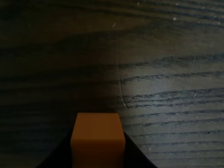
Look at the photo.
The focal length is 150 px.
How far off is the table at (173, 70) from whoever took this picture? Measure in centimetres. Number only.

9.4

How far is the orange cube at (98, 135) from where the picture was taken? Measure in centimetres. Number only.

7.4

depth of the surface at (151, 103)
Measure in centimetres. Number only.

9.8

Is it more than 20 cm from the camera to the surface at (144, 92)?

no

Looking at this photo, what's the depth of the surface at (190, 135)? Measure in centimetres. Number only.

10.9

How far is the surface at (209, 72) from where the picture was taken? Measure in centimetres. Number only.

9.7

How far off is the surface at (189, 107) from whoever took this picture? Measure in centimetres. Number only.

10.3

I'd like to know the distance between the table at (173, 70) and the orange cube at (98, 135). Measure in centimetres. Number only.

5.8

